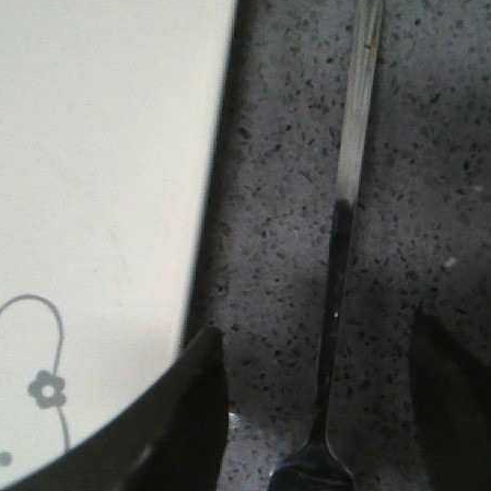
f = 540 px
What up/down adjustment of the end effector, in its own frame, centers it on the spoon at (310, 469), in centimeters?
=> The gripper should go 4.4 cm down.
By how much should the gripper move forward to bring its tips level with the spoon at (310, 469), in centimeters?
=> 1.5 cm or so.
